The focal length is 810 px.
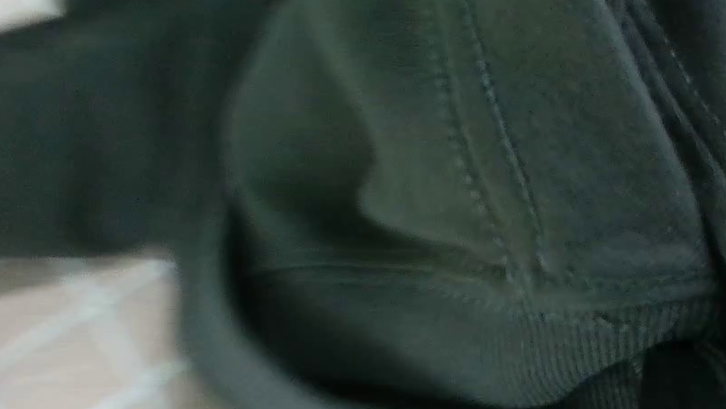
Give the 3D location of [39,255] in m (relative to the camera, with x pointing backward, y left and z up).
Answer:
(-0.330, 0.126, -0.020)

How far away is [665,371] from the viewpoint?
100 mm

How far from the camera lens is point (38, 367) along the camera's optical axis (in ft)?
1.044

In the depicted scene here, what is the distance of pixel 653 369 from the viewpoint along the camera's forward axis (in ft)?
0.348

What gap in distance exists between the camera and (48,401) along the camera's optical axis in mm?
312

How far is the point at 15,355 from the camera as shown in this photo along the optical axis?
32.0 cm

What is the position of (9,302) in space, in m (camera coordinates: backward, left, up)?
(-0.330, 0.137, -0.038)

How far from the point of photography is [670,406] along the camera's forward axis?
0.306 ft

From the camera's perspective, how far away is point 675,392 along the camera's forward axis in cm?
9.5

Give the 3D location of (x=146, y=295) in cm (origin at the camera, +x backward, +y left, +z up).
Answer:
(-33.3, 8.6, -3.7)

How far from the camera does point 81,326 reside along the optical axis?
12.84 inches

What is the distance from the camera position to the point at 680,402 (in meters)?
0.093
